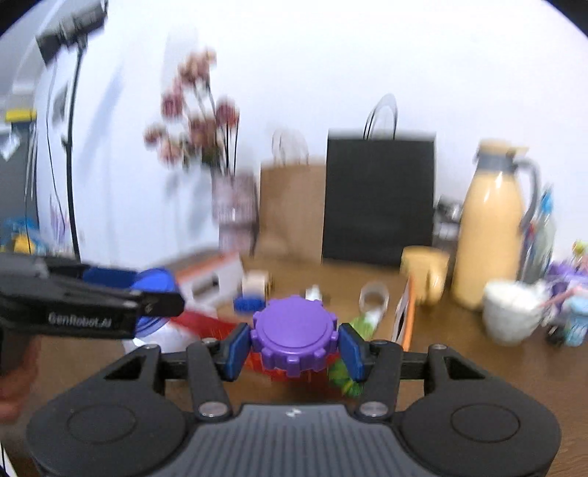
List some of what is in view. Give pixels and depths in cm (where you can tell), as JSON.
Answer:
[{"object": "tape ring", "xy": [374, 296]}, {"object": "pale block", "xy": [256, 281], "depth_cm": 48.6}, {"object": "white bowl", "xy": [512, 312], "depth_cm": 28.2}, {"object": "blue cog", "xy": [249, 303], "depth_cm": 44.0}, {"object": "yellow mug", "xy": [422, 271], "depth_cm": 45.1}, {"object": "white bottle", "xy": [314, 292], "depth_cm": 46.9}]

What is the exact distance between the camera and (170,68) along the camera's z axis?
793 millimetres

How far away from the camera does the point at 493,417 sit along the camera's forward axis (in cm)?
4.3

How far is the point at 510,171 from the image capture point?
1.171 ft

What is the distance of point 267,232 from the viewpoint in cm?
76.4

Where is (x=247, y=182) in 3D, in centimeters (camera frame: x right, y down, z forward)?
(-13.2, -22.7, 72.1)

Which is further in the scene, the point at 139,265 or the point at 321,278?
the point at 139,265

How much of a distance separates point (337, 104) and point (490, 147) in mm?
424

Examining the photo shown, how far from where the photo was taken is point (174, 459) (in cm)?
3.8

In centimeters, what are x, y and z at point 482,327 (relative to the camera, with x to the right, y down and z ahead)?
(30.6, 10.3, 36.3)

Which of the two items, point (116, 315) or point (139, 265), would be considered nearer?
point (116, 315)

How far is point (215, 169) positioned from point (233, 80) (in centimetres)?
33.0

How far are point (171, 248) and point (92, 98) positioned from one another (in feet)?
3.677

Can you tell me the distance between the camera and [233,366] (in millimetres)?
100

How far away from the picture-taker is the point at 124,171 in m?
1.029

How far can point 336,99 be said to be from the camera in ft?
2.088

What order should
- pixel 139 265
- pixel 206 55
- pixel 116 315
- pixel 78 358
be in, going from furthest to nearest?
pixel 139 265 → pixel 206 55 → pixel 78 358 → pixel 116 315

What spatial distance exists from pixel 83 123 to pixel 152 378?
5.971 ft
